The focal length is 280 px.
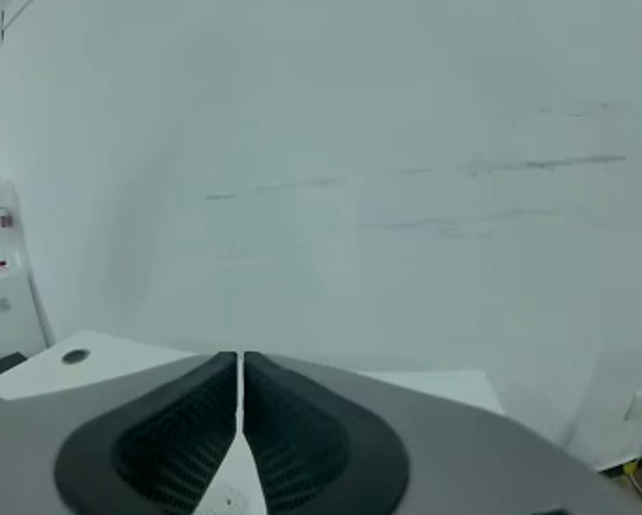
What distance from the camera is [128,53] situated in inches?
21.71

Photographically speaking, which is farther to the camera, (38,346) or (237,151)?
(38,346)

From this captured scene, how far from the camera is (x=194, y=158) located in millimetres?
623

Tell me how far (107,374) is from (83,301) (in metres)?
0.635

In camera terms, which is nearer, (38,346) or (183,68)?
(183,68)

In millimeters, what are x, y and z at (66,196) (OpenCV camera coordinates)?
(-885, -192, 723)

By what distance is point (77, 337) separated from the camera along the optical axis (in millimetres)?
533

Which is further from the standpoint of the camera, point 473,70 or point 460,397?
point 473,70

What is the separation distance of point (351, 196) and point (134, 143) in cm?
60.8

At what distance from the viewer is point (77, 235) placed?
0.761m

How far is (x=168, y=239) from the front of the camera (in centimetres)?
69.8

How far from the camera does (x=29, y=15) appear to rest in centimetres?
51.4

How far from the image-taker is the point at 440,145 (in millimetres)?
551

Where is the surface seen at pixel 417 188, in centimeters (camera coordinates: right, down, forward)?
(20.1, -13.4, 58.3)

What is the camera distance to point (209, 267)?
0.703m

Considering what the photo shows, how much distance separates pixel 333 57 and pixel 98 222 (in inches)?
33.33

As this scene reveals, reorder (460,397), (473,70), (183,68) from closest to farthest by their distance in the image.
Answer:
(460,397)
(473,70)
(183,68)

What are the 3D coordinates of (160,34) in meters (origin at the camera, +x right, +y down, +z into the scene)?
(-0.396, -0.594, 0.528)

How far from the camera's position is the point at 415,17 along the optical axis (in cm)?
47.3

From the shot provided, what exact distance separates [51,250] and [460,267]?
53.90 inches

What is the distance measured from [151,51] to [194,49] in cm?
14.9

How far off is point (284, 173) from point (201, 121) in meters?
0.249

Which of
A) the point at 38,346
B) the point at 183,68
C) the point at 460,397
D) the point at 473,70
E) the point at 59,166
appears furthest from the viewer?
the point at 38,346
